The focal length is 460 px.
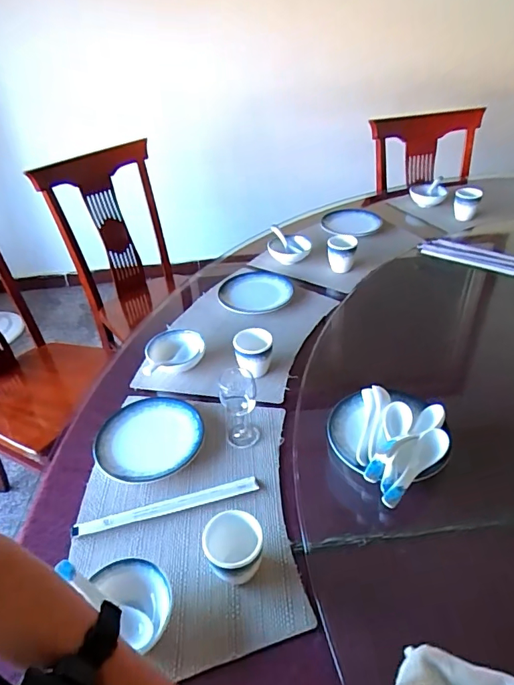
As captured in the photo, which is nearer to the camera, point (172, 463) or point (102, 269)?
point (172, 463)

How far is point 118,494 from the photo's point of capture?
69.6 centimetres

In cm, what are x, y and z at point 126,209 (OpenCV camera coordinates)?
(-55.6, -56.7, 197.6)

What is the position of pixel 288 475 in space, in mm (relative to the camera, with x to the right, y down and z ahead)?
(48, 205, 710)

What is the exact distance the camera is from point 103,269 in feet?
8.404

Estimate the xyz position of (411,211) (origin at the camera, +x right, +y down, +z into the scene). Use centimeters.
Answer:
(52.5, -44.5, 156.8)

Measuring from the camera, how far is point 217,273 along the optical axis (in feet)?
4.160

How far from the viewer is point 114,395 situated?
863mm

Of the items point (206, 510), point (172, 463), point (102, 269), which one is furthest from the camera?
point (102, 269)

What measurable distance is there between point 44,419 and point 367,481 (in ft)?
3.173

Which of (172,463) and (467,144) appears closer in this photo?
(172,463)

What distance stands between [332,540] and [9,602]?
0.399 m

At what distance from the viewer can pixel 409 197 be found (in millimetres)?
1545

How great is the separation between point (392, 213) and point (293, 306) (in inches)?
31.55

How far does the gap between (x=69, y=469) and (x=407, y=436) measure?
542 mm

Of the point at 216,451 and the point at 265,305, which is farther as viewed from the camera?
the point at 265,305

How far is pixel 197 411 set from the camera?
81.8 centimetres

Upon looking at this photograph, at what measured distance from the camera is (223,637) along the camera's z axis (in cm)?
54.1

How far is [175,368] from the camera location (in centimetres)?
91.3

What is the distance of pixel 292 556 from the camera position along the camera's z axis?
611mm

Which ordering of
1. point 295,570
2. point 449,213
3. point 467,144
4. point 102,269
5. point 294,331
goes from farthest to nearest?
point 102,269
point 467,144
point 449,213
point 294,331
point 295,570

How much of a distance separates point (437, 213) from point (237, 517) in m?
1.292

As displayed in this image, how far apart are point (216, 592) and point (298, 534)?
13.0 centimetres
